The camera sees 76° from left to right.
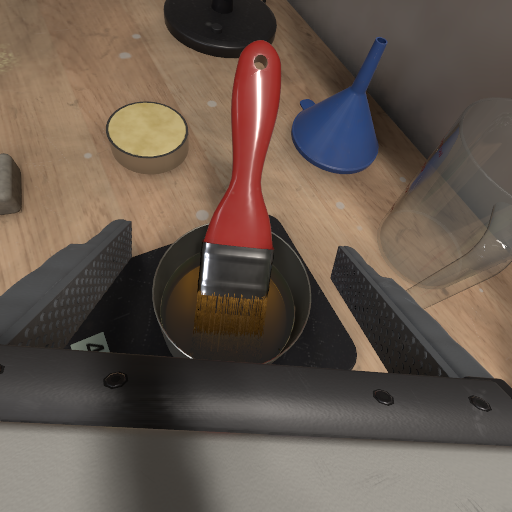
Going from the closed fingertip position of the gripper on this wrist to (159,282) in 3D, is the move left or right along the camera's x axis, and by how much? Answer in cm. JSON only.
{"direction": "left", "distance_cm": 5.4}

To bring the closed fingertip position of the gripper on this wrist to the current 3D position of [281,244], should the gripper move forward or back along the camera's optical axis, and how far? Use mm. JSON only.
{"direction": "forward", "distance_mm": 33}

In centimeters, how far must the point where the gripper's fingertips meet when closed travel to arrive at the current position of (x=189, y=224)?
13.9

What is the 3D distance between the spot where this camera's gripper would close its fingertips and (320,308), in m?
0.122

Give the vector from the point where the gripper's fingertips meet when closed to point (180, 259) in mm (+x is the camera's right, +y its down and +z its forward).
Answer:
(-45, 6, 42)

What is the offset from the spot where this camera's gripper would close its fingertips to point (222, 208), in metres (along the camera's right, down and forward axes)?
(-0.010, -0.029, 0.012)

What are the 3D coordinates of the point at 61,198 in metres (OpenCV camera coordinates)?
(-0.192, -0.057, 0.323)

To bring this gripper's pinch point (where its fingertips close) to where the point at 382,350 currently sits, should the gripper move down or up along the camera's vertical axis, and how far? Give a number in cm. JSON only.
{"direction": "down", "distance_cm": 4.5}

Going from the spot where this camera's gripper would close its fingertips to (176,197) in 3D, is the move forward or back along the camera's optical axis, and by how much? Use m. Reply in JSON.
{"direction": "forward", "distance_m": 0.137}

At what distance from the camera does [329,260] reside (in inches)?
13.35

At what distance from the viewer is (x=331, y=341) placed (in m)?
0.281

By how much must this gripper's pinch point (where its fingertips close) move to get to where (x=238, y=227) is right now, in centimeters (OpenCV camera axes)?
(0.0, -1.6, 1.4)

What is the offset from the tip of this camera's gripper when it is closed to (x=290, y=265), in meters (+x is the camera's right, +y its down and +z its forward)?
(0.038, 0.010, 0.039)

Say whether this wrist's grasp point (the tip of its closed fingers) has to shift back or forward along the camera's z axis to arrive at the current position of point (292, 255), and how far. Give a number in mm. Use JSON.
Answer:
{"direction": "forward", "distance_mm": 30}

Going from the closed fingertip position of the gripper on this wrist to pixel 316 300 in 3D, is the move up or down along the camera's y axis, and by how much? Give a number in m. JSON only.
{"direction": "down", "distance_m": 0.044}

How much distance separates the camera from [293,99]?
1.470ft

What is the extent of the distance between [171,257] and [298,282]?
9.4cm

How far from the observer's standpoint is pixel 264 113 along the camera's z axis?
208mm

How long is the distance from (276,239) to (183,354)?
10.3 centimetres
